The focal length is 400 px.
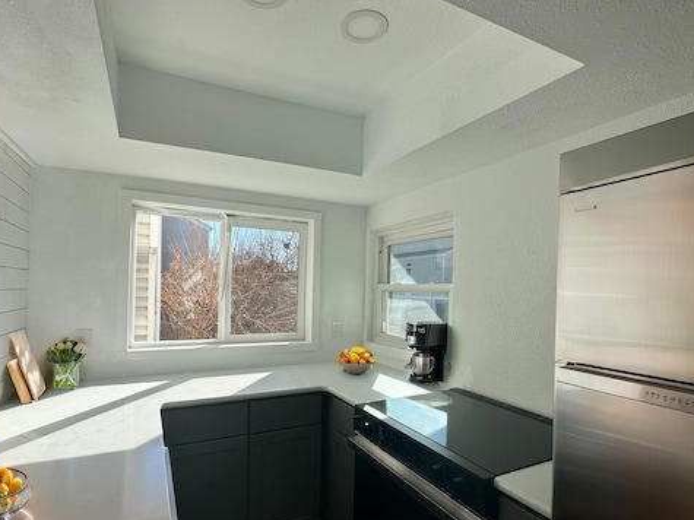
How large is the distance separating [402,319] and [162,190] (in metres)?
1.77

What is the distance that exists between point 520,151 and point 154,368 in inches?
90.3

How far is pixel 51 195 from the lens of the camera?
7.02 feet

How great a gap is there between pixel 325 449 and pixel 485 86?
1869mm

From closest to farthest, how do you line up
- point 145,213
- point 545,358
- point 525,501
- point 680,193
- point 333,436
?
point 680,193
point 525,501
point 545,358
point 333,436
point 145,213

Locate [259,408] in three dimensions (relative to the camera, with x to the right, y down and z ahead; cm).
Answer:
(-45, 76, 195)

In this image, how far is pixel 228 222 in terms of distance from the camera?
2.65m

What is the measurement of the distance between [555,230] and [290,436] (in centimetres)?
160

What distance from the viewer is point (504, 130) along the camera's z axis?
163cm

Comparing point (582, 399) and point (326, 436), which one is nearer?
point (582, 399)

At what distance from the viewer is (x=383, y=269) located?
9.84 feet

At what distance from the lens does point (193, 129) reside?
5.99 ft

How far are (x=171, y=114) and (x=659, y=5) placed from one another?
5.54ft

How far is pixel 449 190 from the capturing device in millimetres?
2306

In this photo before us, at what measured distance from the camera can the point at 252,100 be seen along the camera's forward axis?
1969 millimetres

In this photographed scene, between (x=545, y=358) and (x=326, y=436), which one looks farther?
(x=326, y=436)

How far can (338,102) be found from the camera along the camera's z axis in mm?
2048

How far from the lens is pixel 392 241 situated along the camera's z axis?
294 centimetres

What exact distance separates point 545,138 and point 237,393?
5.95 feet

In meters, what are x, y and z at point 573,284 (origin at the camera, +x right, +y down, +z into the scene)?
(0.53, 0.06, 0.96)

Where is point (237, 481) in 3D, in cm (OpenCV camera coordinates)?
(-55, 111, 188)

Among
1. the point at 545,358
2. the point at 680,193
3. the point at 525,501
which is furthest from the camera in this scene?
the point at 545,358
